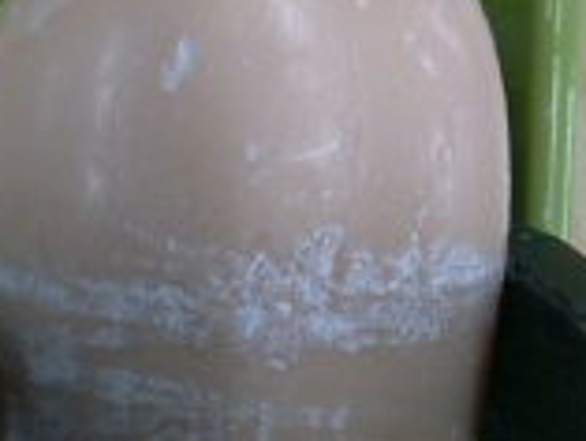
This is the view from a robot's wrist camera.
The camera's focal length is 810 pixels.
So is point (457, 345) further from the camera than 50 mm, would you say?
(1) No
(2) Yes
2

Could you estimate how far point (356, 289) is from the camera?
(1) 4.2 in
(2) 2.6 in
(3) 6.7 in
2

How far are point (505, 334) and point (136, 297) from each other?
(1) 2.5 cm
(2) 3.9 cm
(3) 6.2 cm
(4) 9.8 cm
2

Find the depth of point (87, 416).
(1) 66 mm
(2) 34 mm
1

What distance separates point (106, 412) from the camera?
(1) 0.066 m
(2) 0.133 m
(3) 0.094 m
1

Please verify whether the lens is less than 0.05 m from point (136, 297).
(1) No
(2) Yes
1

